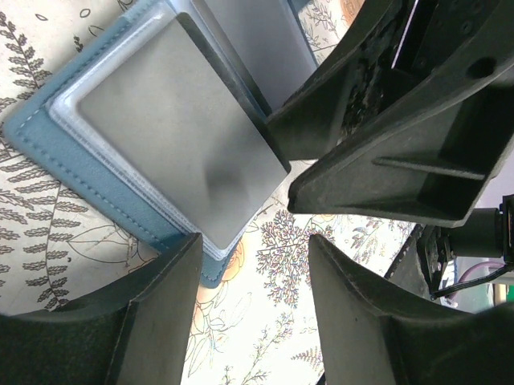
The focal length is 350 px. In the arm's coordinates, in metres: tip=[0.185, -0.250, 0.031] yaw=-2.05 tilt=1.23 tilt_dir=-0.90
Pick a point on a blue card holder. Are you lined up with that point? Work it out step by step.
Blue card holder: at (33, 131)
Where the gripper would land, going straight down: (229, 240)
Gap right in the picture ≈ -0.082 m
Gap up in the picture ≈ 0.030 m
Picture right, in the arm's axes = (cos(yaw), sin(yaw)) = (cos(-2.05), sin(-2.05)) = (-0.461, -0.887)
Picture up, in the arm's axes = (-sin(yaw), cos(yaw)) = (0.887, -0.461)
Move = gap right · picture right + gap up · picture up = -0.082 · (-0.461, -0.887) + 0.030 · (0.887, -0.461) = (0.064, 0.059) m
Target = tip + move = (0.185, -0.250) + (0.064, 0.059) = (0.249, -0.191) m
Length of the move = √(0.064² + 0.059²) = 0.087 m
Lined up (within 0.02 m)? 0.087 ≥ 0.02, so no
